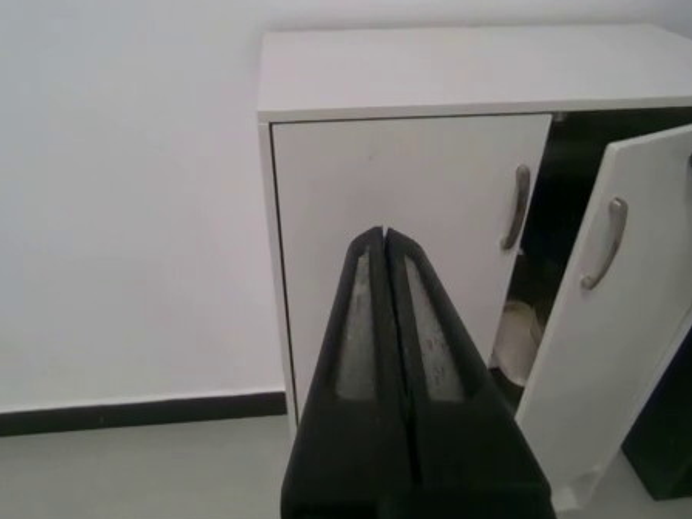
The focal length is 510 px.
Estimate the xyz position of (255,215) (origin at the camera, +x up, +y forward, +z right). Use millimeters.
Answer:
(65, 751, -133)

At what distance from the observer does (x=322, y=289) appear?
19.67 inches

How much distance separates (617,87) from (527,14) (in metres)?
0.26

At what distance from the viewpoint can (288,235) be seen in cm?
45.7

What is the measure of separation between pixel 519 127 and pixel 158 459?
2.870 feet

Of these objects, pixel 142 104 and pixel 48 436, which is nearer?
pixel 142 104

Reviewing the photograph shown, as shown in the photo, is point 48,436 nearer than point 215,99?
No

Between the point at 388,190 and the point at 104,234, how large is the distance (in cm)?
50.0

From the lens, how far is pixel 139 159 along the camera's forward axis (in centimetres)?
69.3

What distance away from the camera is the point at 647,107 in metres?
0.43

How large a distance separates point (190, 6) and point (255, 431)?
0.75 m

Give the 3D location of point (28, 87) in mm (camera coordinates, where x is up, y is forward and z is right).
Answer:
(212, 625, -391)

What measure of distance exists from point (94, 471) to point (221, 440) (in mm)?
235

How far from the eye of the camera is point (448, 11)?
0.63 meters

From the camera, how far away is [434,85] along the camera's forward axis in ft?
1.44

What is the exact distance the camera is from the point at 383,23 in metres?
0.63

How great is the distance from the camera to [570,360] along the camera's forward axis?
55.5 centimetres

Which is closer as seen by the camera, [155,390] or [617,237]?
[617,237]

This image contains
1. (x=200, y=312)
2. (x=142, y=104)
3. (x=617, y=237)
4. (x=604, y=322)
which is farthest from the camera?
(x=200, y=312)

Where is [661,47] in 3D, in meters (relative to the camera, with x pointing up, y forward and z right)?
(0.235, 0.566, 0.349)

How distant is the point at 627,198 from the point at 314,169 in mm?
264

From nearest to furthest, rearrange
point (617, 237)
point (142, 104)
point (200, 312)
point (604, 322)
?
point (617, 237) < point (604, 322) < point (142, 104) < point (200, 312)

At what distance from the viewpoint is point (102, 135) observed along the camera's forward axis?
2.193 ft
